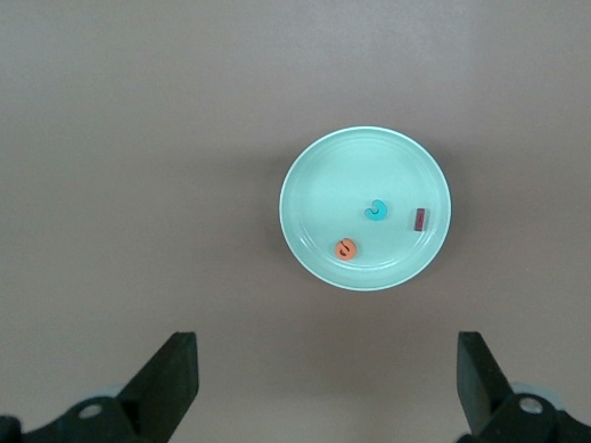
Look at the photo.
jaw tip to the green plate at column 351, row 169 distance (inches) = 14.3
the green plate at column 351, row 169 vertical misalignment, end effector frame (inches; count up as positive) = 1.5
